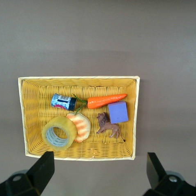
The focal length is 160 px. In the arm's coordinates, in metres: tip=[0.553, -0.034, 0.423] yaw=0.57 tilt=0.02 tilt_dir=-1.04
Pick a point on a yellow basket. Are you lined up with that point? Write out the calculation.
Yellow basket: at (79, 78)
Going straight down, the gripper lands at: (108, 100)
Gap right in the picture ≈ -0.091 m
Gap up in the picture ≈ 0.077 m
Picture right, in the arm's axes = (cos(yaw), sin(yaw)) = (cos(0.57), sin(0.57)) = (0.842, 0.540)
Picture up, in the arm's axes = (-sin(yaw), cos(yaw)) = (-0.540, 0.842)
Move = gap right · picture right + gap up · picture up = -0.091 · (0.842, 0.540) + 0.077 · (-0.540, 0.842) = (-0.118, 0.016) m
New position = tip + move = (0.553, -0.034) + (-0.118, 0.016) = (0.435, -0.018) m
Length of the move = √((-0.118)² + 0.016²) = 0.119 m
Lined up (within 0.02 m)? 0.119 ≥ 0.02, so no
